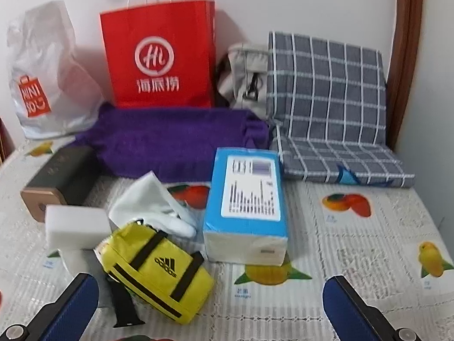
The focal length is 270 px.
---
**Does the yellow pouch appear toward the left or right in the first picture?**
left

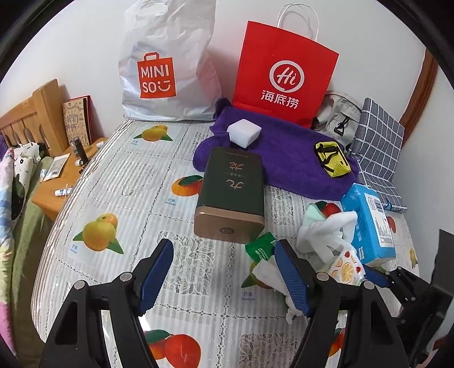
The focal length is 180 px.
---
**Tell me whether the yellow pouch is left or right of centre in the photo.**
right

